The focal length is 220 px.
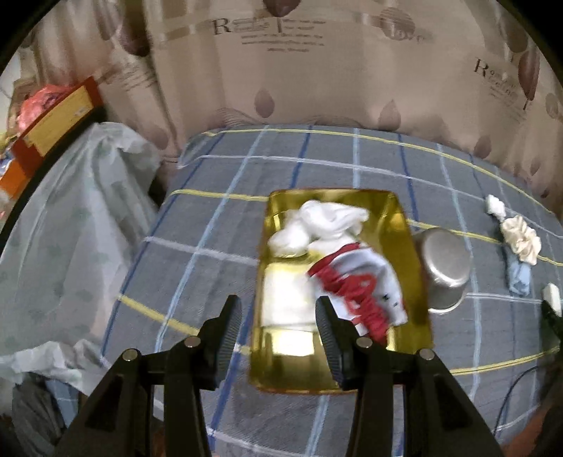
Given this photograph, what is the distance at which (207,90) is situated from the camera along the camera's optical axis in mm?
399

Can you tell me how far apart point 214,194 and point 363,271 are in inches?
11.06

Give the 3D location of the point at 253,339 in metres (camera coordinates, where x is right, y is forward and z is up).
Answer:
(-0.022, 0.184, -0.089)

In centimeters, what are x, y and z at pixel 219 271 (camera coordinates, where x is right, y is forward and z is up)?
(-7.7, 27.8, -3.8)

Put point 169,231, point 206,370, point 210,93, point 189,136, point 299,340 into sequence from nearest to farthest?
point 206,370 < point 299,340 < point 169,231 < point 210,93 < point 189,136

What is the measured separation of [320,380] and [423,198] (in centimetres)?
32.9

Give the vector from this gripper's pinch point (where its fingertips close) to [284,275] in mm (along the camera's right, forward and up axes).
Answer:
(8, 108, -2)

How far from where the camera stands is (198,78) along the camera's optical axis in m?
0.362

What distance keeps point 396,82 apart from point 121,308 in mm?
647

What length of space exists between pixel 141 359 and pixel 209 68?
537mm

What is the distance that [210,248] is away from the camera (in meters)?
0.300

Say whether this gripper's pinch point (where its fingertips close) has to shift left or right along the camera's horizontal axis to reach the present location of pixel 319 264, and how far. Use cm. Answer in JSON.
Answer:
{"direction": "right", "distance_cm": 3.8}

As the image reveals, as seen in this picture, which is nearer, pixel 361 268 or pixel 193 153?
pixel 361 268

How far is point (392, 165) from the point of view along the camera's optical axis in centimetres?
35.6

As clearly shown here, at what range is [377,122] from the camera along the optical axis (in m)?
0.396

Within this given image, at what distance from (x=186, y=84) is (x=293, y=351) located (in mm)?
543

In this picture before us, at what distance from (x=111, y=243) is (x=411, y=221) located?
78.7 cm

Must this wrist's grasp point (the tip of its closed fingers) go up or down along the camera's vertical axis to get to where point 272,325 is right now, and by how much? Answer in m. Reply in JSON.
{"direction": "down", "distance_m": 0.053}

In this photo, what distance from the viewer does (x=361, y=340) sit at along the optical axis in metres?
0.076

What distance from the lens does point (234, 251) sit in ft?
0.960

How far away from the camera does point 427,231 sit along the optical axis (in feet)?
0.773

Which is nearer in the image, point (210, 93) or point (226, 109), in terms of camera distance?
point (210, 93)

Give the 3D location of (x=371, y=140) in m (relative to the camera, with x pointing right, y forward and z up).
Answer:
(0.203, 0.401, 0.222)

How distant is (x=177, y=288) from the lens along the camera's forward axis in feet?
0.879

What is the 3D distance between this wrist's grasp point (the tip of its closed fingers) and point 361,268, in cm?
9.1

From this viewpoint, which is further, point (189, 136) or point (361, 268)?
point (189, 136)

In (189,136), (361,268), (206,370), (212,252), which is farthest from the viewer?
(189,136)
